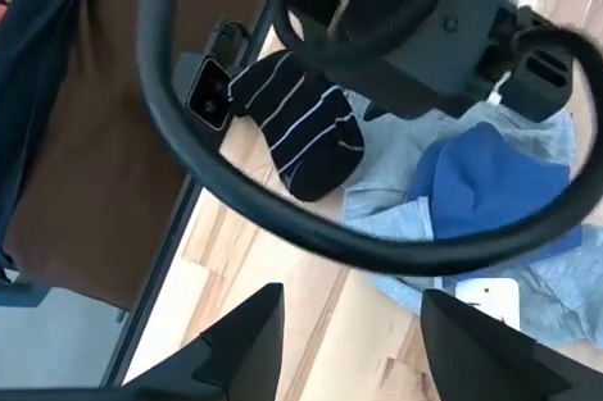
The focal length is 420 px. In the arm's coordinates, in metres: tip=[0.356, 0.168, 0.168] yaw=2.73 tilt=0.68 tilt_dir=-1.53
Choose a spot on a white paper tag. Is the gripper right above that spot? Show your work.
White paper tag: at (489, 294)
Spot straight below the gripper: (422, 323)
Gap right in the image ≈ 0.041 m
Gap up in the image ≈ 0.016 m
Image right, in the arm's axes = (cos(yaw), sin(yaw)) = (cos(2.73), sin(2.73)) = (-0.916, 0.400)
Image up, in the arm's axes = (-sin(yaw), cos(yaw)) = (-0.400, -0.916)
Move = gap right × image right + gap up × image up = 0.041 × (-0.916, 0.400) + 0.016 × (-0.400, -0.916) = (-0.044, 0.002) m
Target = tip + move = (0.356, 0.168) + (-0.044, 0.002) = (0.312, 0.170) m
Distance to move = √((-0.044)² + 0.002²) = 0.044 m
Lined up (within 0.02 m)? 0.044 ≥ 0.02, so no
